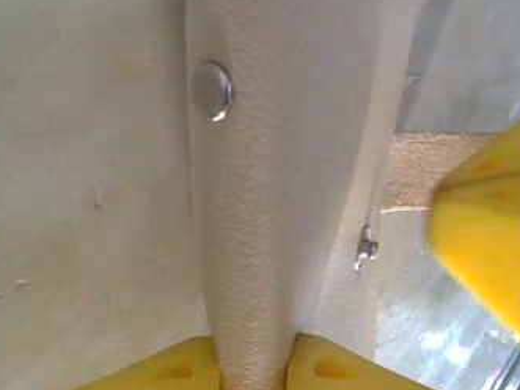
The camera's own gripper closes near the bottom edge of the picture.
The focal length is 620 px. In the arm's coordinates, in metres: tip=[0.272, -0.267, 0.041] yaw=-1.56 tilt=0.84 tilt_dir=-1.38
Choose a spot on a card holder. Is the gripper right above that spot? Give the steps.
Card holder: at (289, 128)
Where the gripper would land: (145, 307)
Gap right in the picture ≈ -0.005 m (as if seen from straight overhead; perspective puts the point's pixel right of the landing spot)
Gap up in the picture ≈ 0.042 m
Picture right, in the arm's axes = (cos(yaw), sin(yaw)) = (cos(-1.56), sin(-1.56)) = (0.011, -1.000)
Picture up, in the arm's axes = (-sin(yaw), cos(yaw)) = (1.000, 0.011)
Move = gap right × picture right + gap up × picture up = -0.005 × (0.011, -1.000) + 0.042 × (1.000, 0.011) = (0.042, 0.005) m
Target = tip + move = (0.272, -0.267) + (0.042, 0.005) = (0.314, -0.262) m
Distance to move = √(0.042² + 0.005²) = 0.042 m
Lined up (within 0.02 m)? 0.042 ≥ 0.02, so no
